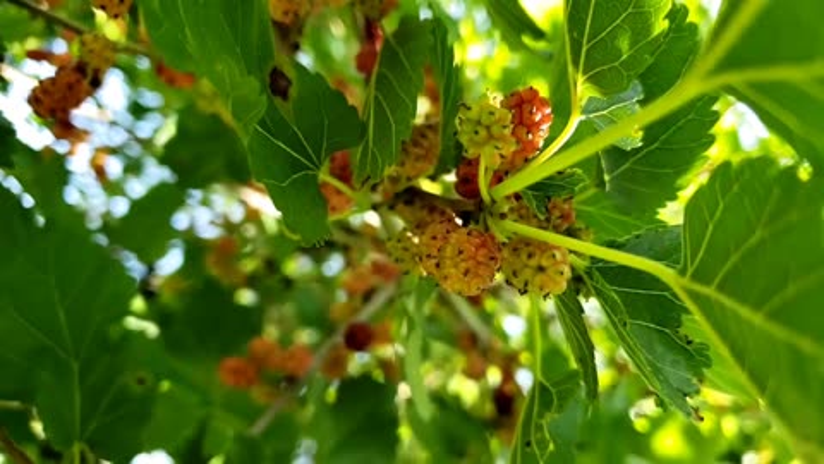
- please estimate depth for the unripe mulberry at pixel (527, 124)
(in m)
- About 0.346 m
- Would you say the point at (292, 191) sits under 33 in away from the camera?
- Yes
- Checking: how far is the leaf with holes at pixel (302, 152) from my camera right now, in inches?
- About 14.0 in
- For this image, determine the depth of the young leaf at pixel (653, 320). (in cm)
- About 36.0 cm
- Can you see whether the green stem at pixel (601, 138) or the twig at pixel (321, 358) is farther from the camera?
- The twig
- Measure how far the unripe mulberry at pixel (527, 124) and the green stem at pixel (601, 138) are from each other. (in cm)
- About 2.7 cm
